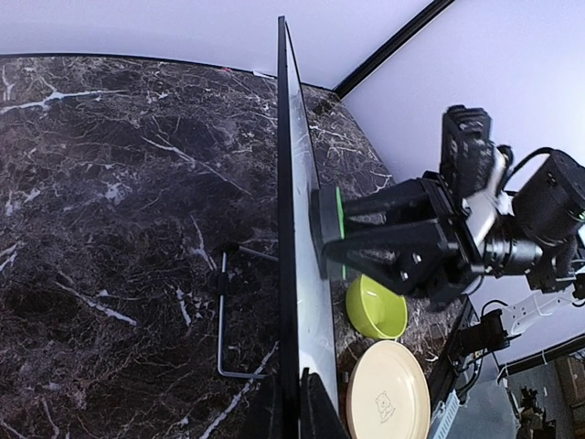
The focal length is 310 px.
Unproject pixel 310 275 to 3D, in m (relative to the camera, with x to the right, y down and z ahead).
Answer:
(0.012, 0.025, 0.140)

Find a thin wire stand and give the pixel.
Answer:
(222, 320)

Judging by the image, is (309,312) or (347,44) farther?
(347,44)

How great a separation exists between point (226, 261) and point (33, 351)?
230mm

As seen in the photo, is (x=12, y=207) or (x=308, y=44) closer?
(x=12, y=207)

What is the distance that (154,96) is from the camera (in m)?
0.408

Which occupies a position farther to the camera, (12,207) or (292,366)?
(12,207)

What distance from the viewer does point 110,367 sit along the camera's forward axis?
0.732 feet

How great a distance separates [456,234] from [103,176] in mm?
343

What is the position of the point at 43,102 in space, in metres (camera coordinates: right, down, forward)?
(-0.293, -0.143, 0.284)

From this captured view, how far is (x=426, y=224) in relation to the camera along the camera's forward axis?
19.4 centimetres

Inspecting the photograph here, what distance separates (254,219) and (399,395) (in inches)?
13.77

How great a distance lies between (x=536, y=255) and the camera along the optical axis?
0.214 m

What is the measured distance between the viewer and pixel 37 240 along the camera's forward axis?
0.228 m

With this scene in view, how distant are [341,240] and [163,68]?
1.417ft

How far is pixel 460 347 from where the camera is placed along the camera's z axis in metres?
0.592

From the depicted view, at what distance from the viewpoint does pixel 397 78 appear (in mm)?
818

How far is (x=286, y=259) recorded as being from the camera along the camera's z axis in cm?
10.8
